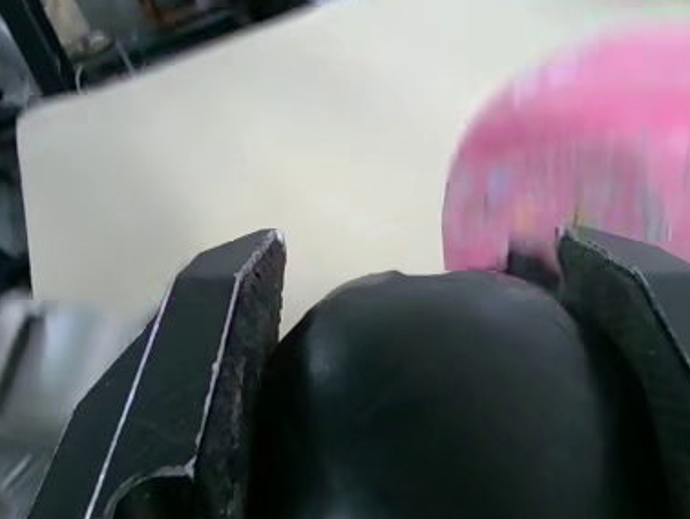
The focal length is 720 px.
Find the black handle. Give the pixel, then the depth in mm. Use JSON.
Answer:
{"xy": [448, 477], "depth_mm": 63}

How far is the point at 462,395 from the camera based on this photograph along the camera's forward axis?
6.7cm

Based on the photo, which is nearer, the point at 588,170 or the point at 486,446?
the point at 486,446

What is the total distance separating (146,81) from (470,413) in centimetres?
75.4

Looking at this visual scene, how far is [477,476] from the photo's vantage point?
0.207 ft

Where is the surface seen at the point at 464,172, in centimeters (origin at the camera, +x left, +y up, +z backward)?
(-5.1, 3.7, -30.3)

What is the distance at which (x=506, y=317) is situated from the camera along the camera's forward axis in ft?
0.242

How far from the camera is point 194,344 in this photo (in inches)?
2.68

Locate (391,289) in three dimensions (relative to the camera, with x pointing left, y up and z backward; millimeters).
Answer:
(-5, -3, -79)

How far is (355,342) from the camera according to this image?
0.072 meters

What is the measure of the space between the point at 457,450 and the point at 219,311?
2.6cm

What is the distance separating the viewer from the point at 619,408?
70 millimetres

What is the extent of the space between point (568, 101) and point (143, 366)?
0.243 metres

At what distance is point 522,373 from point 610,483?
1.2cm

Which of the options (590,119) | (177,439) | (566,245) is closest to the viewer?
(177,439)

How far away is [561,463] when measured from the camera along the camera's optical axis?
6.4 centimetres

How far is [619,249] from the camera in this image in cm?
8.1
